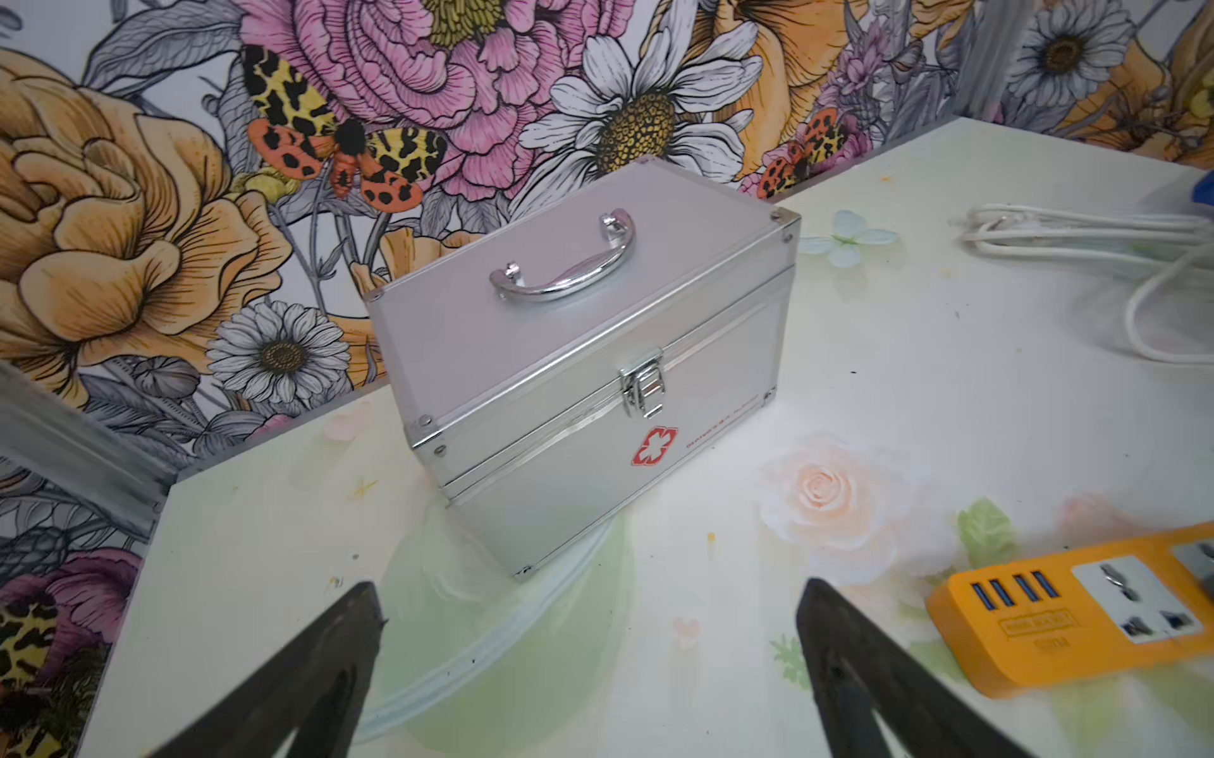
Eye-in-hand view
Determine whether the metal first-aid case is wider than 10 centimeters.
yes
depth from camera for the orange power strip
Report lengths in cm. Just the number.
21.5
